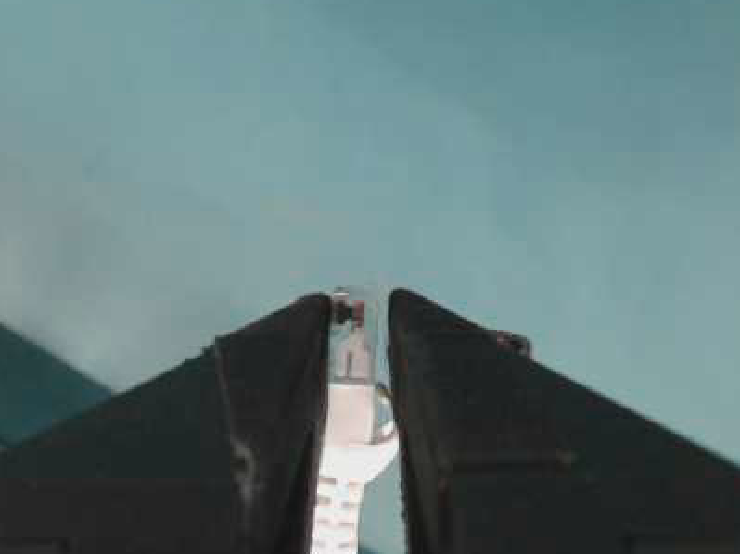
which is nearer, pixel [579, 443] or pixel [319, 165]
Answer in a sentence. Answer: When pixel [579, 443] and pixel [319, 165] are compared by distance to the camera, the closer is pixel [579, 443].
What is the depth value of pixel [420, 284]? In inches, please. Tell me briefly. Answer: Pixel [420, 284] is at a depth of 8.8 in.
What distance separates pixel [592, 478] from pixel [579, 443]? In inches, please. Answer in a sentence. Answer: A straight line from pixel [592, 478] to pixel [579, 443] would be 0.3 in long.
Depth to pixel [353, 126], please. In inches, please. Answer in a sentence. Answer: From where the picture was taken, pixel [353, 126] is about 8.7 in away.
